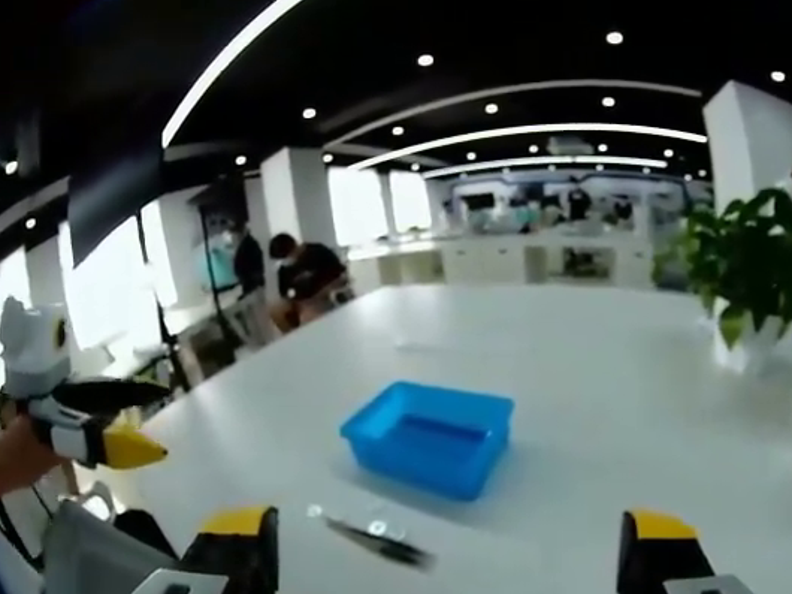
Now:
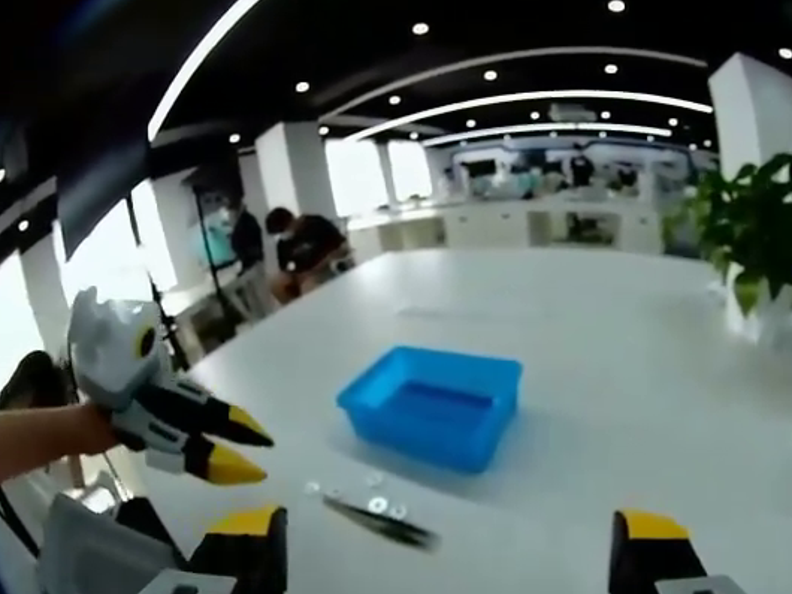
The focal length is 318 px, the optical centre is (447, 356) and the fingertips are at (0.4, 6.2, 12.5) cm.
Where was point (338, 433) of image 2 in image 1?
[341, 461]
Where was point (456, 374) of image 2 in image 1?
[452, 409]
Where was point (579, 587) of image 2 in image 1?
out of view
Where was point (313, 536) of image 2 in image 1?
[315, 554]
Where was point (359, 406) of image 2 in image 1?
[361, 437]
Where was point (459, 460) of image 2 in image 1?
[453, 488]
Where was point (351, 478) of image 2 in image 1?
[353, 502]
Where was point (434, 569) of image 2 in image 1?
[430, 586]
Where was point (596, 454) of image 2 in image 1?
[584, 482]
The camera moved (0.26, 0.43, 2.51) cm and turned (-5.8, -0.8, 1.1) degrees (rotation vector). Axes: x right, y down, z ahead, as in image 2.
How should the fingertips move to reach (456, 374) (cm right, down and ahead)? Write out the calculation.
Same point in image 1: (452, 409)
Lens distortion: small
With the camera's turn undone = (452, 409) rotated by (5.8, 0.8, -1.1) degrees = (457, 376)
Shift in y = 376 - 374 = 2 px, too small to triangulate
Depth by eye ≈ 37.3 cm
Right of the camera = (x - centre x) · depth / focal length = (456 - 447) · 37.3 / 318 = 1.1 cm
Down from the camera = (y - centre y) · depth / focal length = (374 - 356) · 37.3 / 318 = 2.1 cm
Offset = (right, down, depth) - fingertips = (1.1, 2.1, 37.3) - (0.4, 6.2, 12.5) = (0.7, -4.1, 24.8) cm
Would closing now pinch that exact spot? no
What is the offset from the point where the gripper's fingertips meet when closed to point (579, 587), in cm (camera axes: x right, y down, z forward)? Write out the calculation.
Same point in image 1: out of view, so can't triangulate
Depth by eye ≈ 17.0 cm
Right of the camera ≈ 9.4 cm
Down from the camera ≈ 16.6 cm
Offset = (right, down, depth) - fingertips = (9.4, 16.6, 17.0) - (0.4, 6.2, 12.5) = (9.0, 10.4, 4.5) cm
Would closing now pinch that exact spot? no
